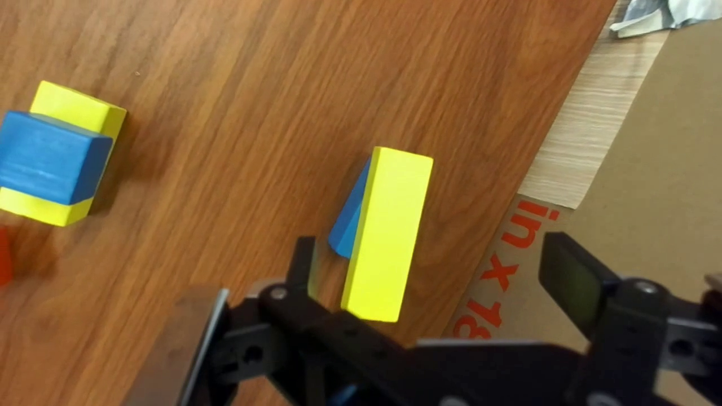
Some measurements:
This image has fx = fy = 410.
> Guess how far the point at 677,190 is from the lens. No need to be exact.
0.21 m.
> What's the 3D distance the yellow block seen at 388,236 to the blue block seen at 348,223? No need to be exact.
0.03 m.
> Could you estimate how far the yellow block seen at 388,236 is from the camera? No need to be exact.
0.20 m.
> Give the depth of the point at 37,288 relative to the camera. No need to be exact.
0.21 m.
> Can you tell how much farther the camera is from the point at 606,46 than from the blue block seen at 348,223? No need to be exact.
0.06 m.
> Ranking the point at 671,295 and the point at 87,266 by distance from the camera, which comes out farther?
The point at 87,266.
